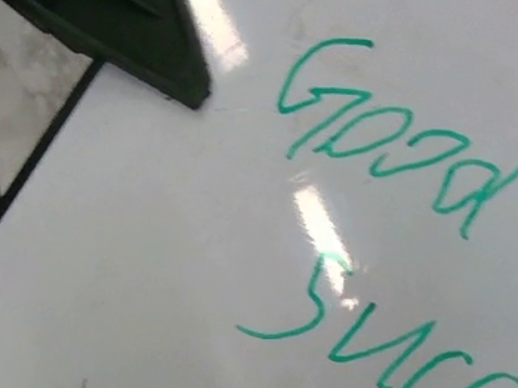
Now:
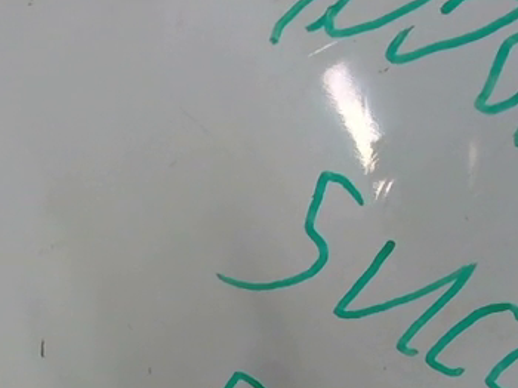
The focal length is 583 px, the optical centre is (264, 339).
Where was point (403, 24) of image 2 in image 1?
[381, 151]
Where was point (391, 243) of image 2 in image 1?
[373, 305]
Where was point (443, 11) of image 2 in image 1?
[408, 144]
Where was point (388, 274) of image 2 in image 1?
[370, 328]
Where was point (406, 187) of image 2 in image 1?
[384, 264]
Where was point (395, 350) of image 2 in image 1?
[376, 387]
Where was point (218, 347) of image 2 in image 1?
[234, 385]
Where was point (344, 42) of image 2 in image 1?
[339, 161]
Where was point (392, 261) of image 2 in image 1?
[373, 318]
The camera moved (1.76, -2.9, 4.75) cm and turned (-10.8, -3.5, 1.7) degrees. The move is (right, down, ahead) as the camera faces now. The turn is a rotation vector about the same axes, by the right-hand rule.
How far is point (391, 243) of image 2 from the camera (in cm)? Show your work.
Same point in image 1: (373, 305)
Lens distortion: small
Without the rotation = (373, 305) rotated by (10.8, 3.5, -1.7) degrees = (412, 187)
Shift in y = 187 - 243 = -56 px
Pixels from centre = 187 - 339 = -152 px
Depth = (focal length × move down - pixels from centre × move ahead) / shift = (583 × (-2.9) - (-152) × 4.75) / (-56) = (-1690.7 - (-722)) / (-56) = -968.7 / (-56) = 17.3 cm
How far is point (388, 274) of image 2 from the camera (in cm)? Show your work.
Same point in image 1: (370, 328)
Lens distortion: small
Without the rotation = (370, 328) rotated by (10.8, 3.5, -1.7) degrees = (408, 212)
Shift in y = 212 - 274 = -62 px
Pixels from centre = 212 - 339 = -127 px
Depth = (focal length × move down - pixels from centre × move ahead) / shift = (583 × (-2.9) - (-127) × 4.75) / (-62) = (-1690.7 - (-603.25)) / (-62) = -1087.45 / (-62) = 17.5 cm
